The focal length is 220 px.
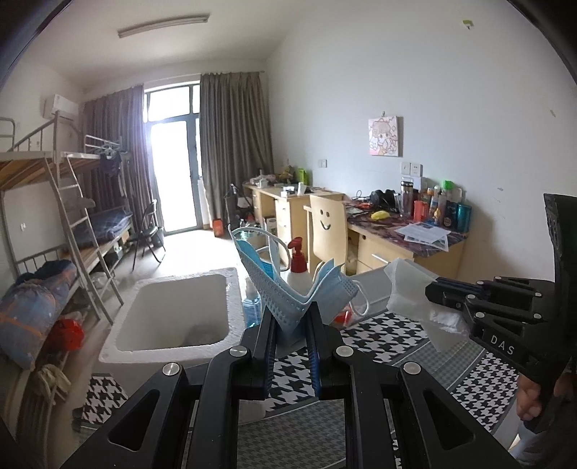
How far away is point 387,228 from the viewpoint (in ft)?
3.20

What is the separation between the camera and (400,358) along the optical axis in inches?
12.82

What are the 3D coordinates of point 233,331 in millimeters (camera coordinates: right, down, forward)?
(-56, 80, 206)

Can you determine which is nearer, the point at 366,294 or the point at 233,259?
the point at 366,294

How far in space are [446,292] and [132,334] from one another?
0.35 m

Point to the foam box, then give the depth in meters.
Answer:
(173, 314), 0.310 meters

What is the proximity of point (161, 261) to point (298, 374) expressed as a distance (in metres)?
2.71

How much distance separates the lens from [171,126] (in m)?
2.84

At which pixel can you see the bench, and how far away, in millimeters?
(390, 336), 380 millimeters

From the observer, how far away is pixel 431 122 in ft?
3.14

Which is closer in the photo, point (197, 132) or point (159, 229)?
point (159, 229)

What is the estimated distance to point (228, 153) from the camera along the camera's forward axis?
323.8 cm

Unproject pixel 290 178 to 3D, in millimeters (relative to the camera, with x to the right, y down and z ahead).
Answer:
(-1, -941, 2772)

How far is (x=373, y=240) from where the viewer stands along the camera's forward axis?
95.9 cm

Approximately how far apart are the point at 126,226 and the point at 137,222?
33.4 cm

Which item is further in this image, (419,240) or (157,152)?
(157,152)

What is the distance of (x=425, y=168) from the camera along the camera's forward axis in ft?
3.66

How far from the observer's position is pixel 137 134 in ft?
8.15

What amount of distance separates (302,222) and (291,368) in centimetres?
161.8
